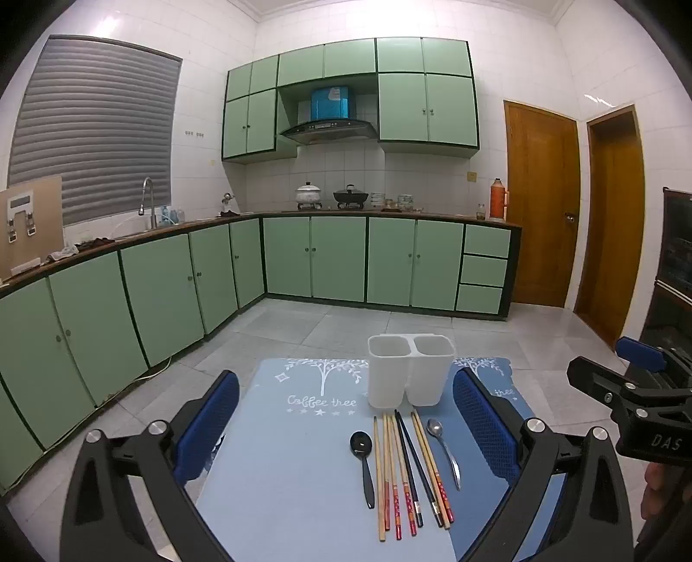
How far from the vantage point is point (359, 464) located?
0.337 metres

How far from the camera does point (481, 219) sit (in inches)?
69.75

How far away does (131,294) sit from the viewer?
1.036 m

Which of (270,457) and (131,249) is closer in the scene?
(270,457)

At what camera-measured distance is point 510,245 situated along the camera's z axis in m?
1.685

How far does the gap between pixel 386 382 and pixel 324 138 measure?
2.405 meters

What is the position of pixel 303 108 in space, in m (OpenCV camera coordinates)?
(-0.437, -1.906, 2.211)

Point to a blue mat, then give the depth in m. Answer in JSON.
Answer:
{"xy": [281, 454], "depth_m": 0.349}

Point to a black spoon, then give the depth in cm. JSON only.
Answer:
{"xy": [364, 463], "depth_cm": 33.5}

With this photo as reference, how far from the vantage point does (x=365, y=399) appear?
1.575ft

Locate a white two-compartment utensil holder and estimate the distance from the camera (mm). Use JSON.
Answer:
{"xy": [409, 371], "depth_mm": 428}

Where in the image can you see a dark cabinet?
(675, 268)

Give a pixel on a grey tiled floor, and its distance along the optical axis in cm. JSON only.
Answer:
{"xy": [303, 324], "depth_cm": 191.2}

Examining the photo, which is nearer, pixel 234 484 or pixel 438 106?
pixel 234 484

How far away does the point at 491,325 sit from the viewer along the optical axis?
1.851 m

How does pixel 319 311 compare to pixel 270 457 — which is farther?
pixel 319 311

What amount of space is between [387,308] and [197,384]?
1531 mm

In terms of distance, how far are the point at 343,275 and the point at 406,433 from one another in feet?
5.880

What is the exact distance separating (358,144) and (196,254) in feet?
5.771

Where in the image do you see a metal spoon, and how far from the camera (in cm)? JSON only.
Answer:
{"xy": [446, 450], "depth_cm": 34.8}

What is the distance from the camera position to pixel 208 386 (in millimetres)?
1193

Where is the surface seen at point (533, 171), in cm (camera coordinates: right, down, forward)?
(177.0, -115.9, 184.1)

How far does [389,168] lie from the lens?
2242 mm
